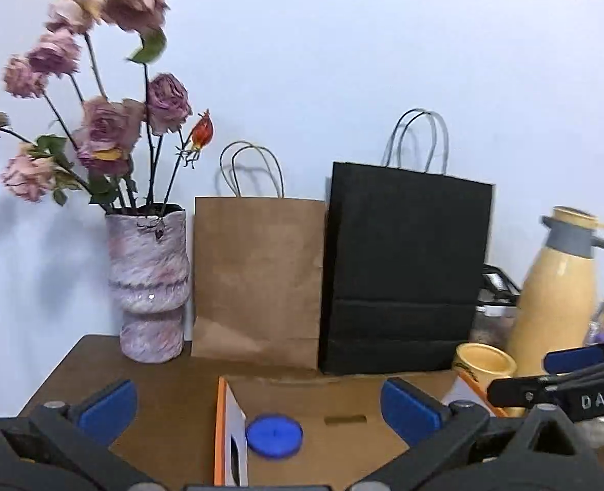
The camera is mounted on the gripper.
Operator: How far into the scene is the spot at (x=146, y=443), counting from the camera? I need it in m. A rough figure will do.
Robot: 0.37 metres.
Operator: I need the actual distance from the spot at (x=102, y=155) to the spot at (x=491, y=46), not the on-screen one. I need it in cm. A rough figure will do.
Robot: Best guess: 69 centimetres.
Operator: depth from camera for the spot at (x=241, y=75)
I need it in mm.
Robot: About 575 millimetres.
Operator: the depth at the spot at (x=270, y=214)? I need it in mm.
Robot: About 579 millimetres from the camera.
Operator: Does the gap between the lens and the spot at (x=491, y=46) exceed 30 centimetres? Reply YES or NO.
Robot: YES
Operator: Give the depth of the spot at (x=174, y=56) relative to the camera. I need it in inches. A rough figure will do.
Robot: Looks like 22 inches.
